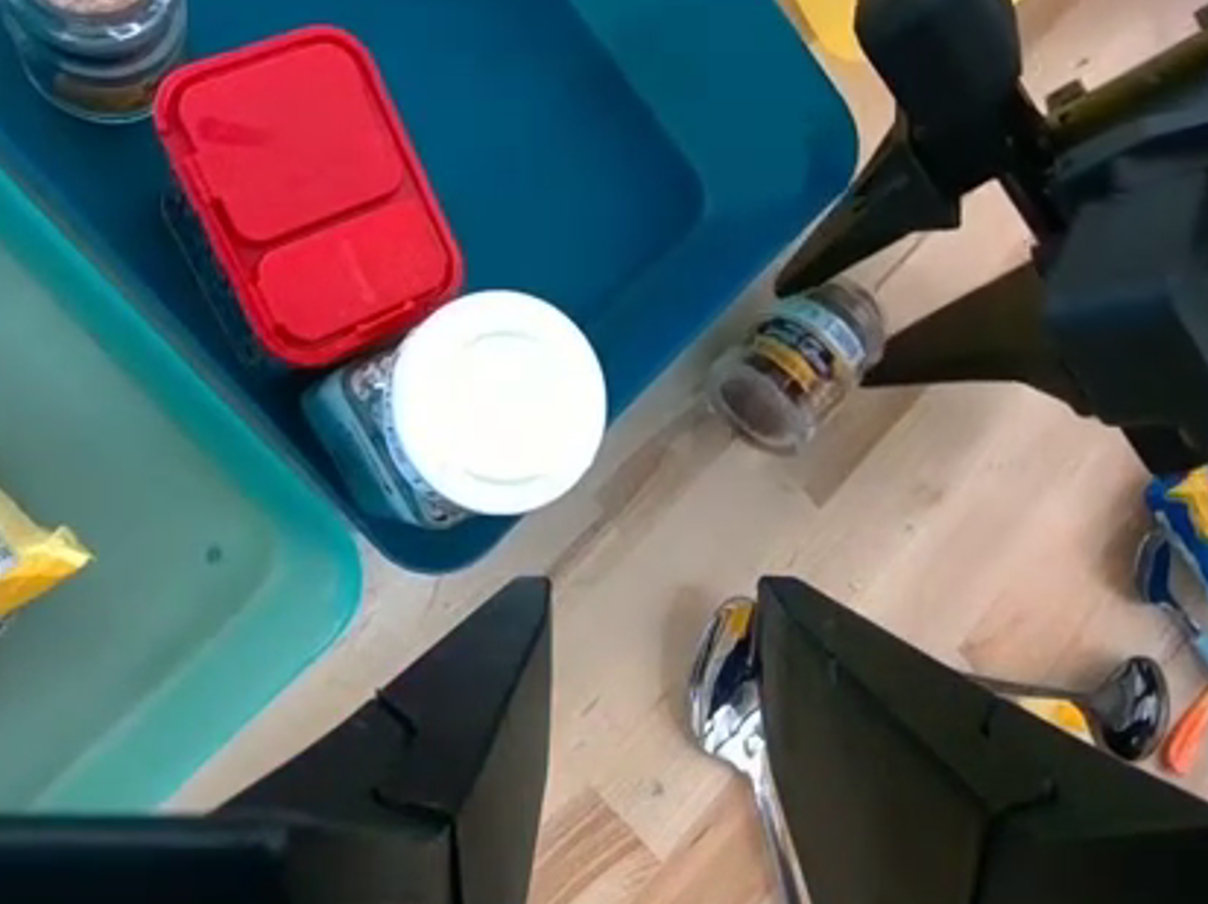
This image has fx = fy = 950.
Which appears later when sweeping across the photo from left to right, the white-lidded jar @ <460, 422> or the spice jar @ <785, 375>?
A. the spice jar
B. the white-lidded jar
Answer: A.
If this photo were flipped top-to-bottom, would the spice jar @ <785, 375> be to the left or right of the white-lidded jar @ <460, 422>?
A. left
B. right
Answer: B.
